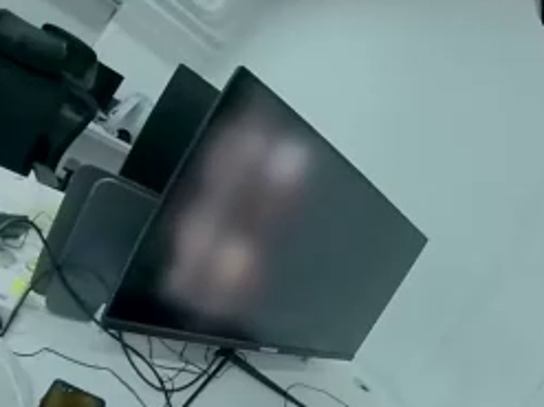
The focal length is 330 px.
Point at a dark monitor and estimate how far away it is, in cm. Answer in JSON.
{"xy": [265, 218], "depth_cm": 46.4}
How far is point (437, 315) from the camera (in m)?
1.049
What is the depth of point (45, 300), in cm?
45.4
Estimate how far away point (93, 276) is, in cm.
46.3
